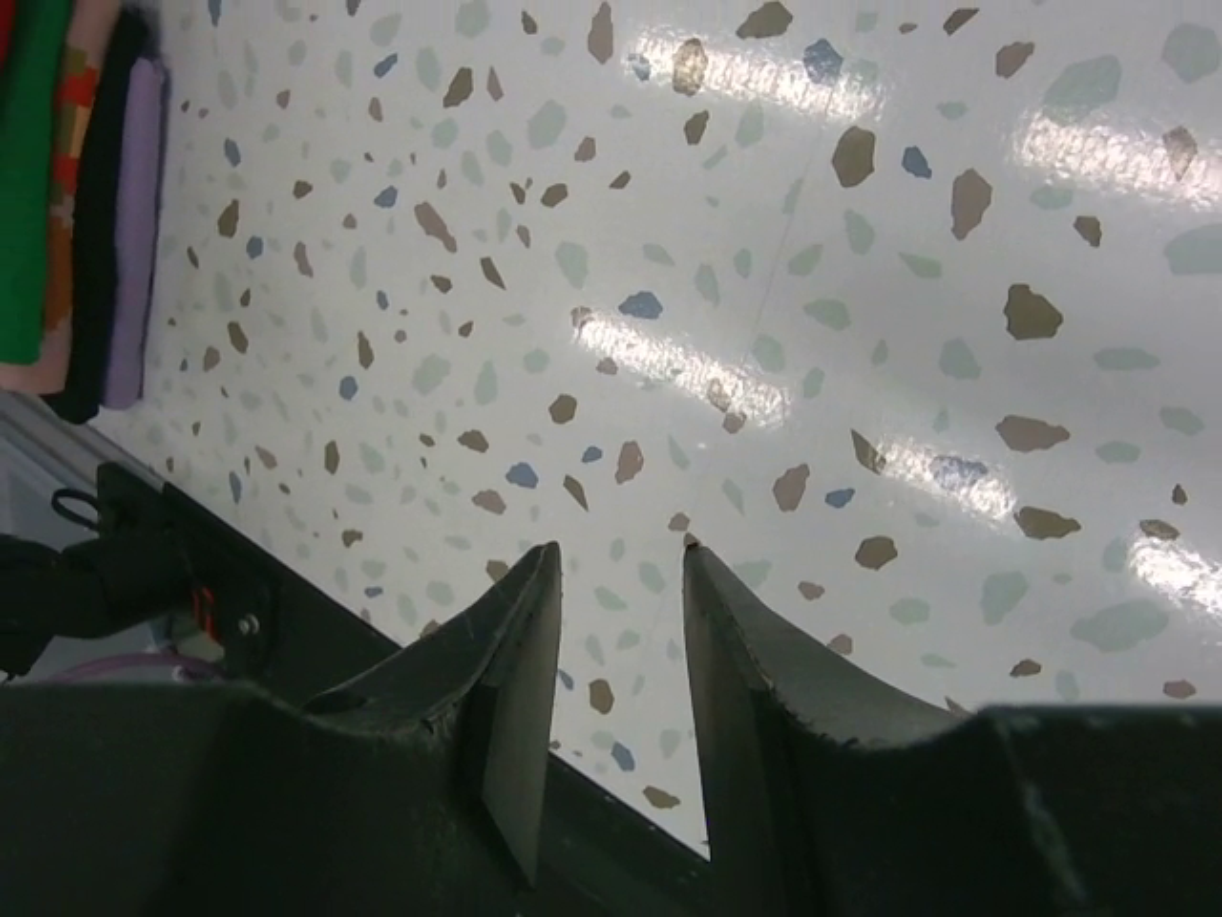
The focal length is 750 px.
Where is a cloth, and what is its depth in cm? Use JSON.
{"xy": [142, 125], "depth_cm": 42.1}
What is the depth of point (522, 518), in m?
0.363
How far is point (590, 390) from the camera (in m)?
0.326
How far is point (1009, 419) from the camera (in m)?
0.247
